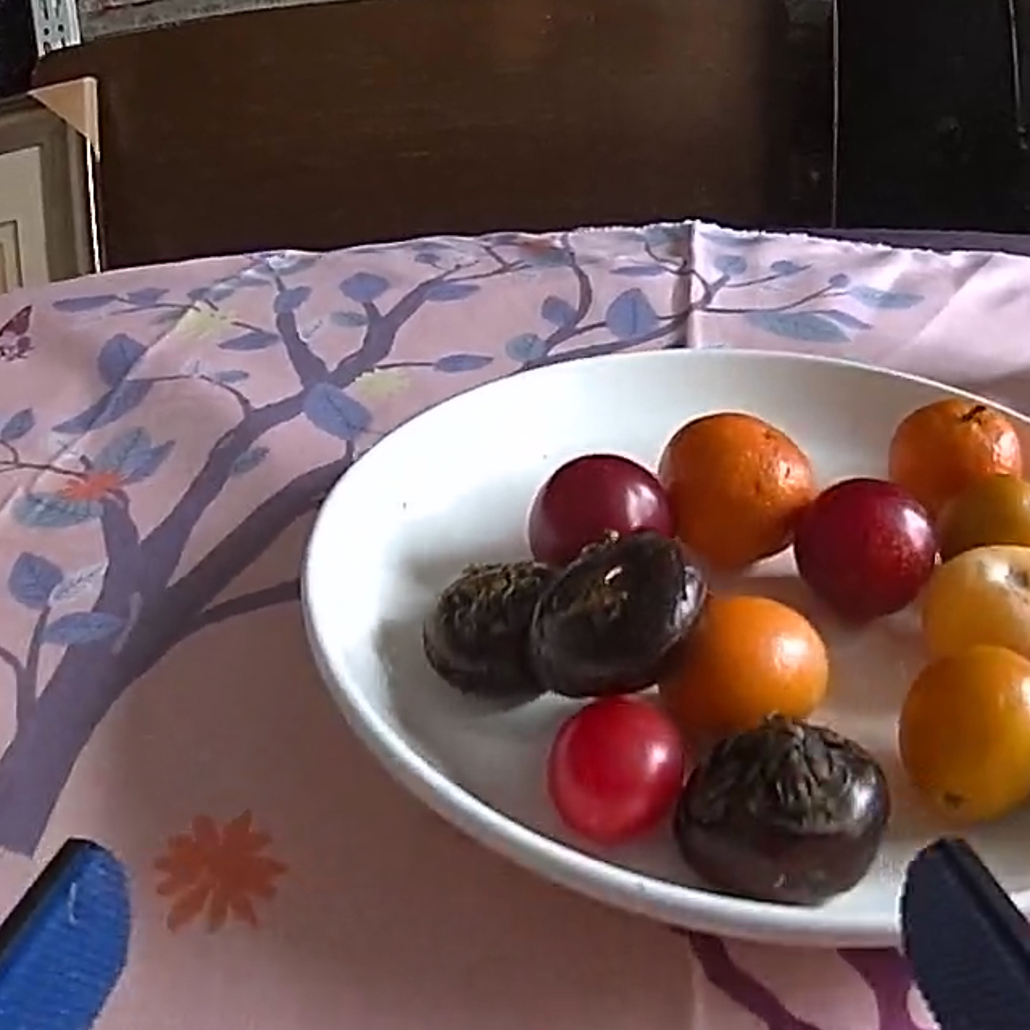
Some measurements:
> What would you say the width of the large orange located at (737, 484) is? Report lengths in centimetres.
4.2 cm
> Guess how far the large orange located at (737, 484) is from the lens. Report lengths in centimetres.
27.1 cm
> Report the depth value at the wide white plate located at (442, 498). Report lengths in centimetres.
30.7 cm
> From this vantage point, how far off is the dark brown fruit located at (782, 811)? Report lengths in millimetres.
180 mm
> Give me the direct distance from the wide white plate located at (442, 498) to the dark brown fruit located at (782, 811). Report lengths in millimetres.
163 mm
